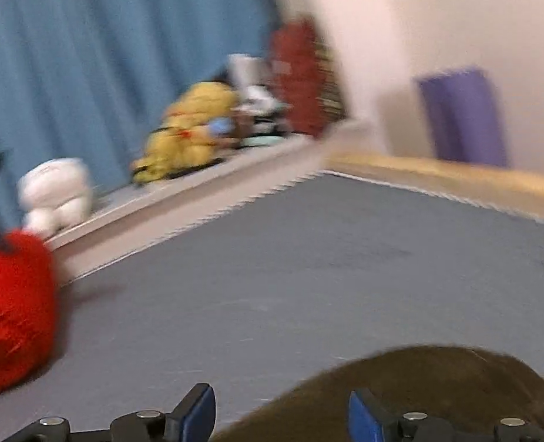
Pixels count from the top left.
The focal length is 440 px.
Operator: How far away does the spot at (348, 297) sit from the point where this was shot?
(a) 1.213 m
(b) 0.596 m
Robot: (b)
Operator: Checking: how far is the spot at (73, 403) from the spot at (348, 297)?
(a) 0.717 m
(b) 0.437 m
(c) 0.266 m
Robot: (b)
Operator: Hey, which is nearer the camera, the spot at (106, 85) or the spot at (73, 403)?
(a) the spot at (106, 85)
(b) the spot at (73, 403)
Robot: (b)
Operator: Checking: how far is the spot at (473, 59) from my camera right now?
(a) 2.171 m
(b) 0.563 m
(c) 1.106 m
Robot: (c)
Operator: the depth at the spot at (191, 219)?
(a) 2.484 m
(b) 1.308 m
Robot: (b)
